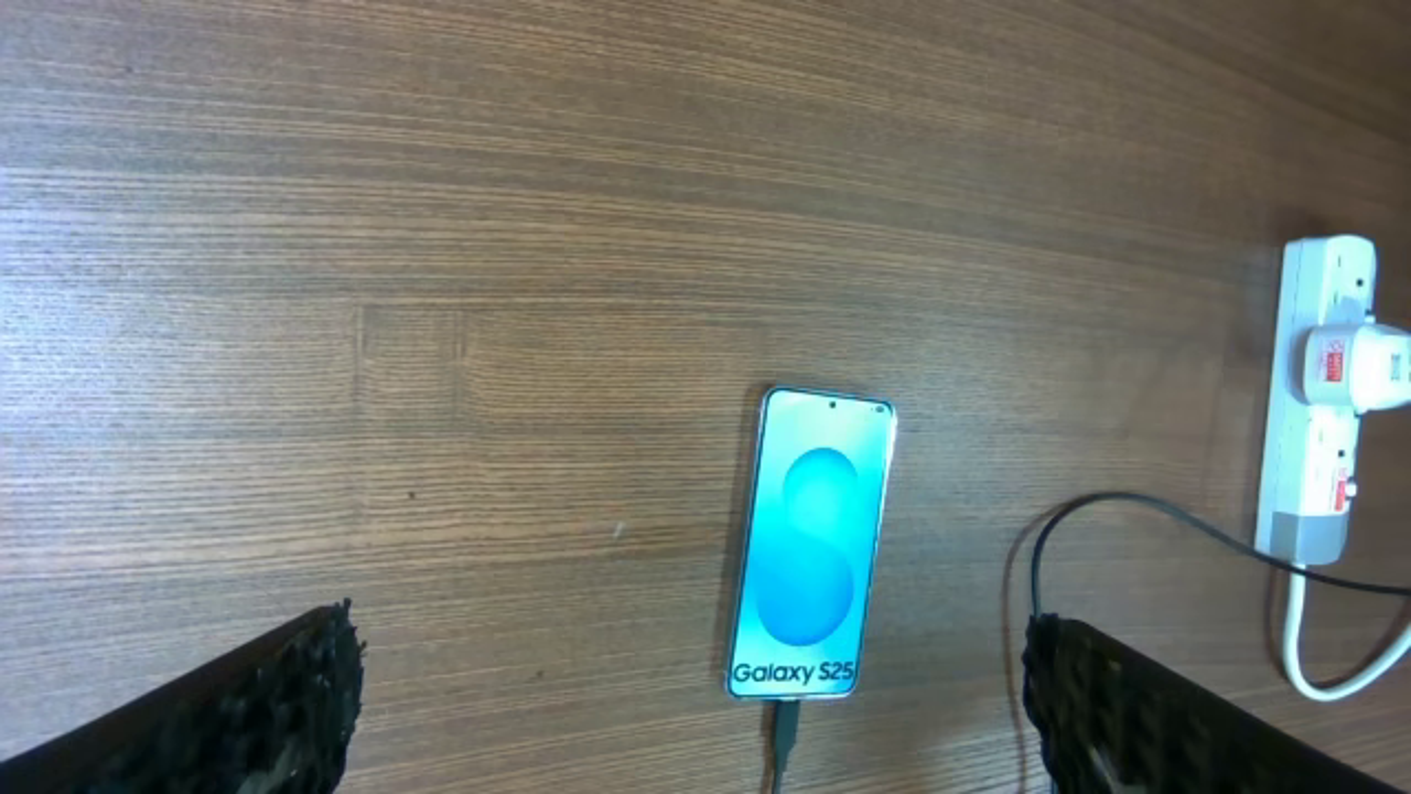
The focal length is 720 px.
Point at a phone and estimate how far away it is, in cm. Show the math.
Pixel: (825, 431)
Edges: (791, 696), (832, 393)
Size in the image = √((832 - 791)² + (696 - 393)²) = 306 px
Real size ≈ 14.5 cm
Distance = focal length · real size / size in the image = 720 · 14.5 / 306 = 34.1 cm
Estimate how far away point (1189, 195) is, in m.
0.422
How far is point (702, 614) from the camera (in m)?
0.330
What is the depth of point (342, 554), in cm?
27.5
